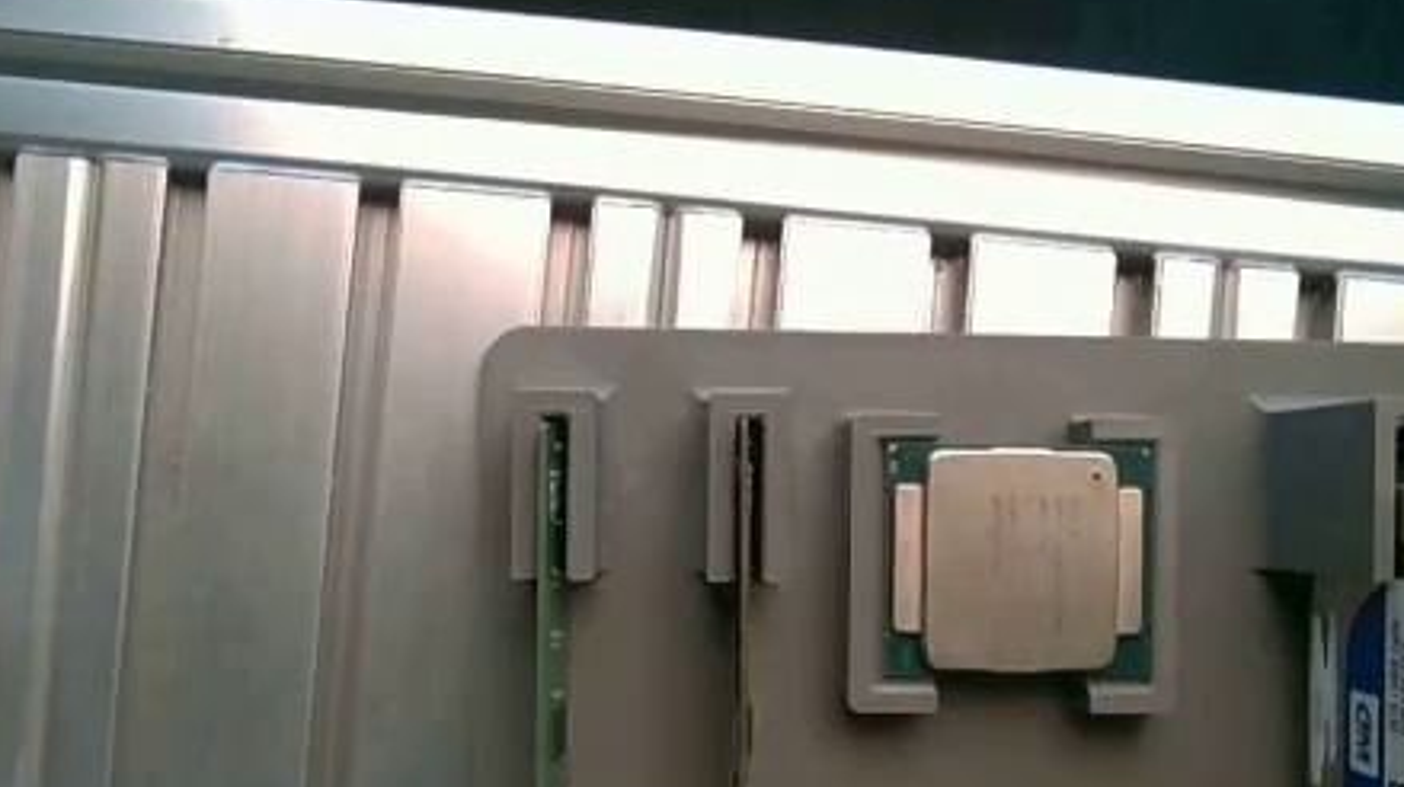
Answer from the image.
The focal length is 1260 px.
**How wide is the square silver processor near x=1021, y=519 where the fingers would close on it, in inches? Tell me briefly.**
To grasp the square silver processor near x=1021, y=519, the gripper must open about 1.5 inches.

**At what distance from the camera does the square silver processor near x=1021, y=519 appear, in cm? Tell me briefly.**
The depth of the square silver processor near x=1021, y=519 is 24.2 centimeters.

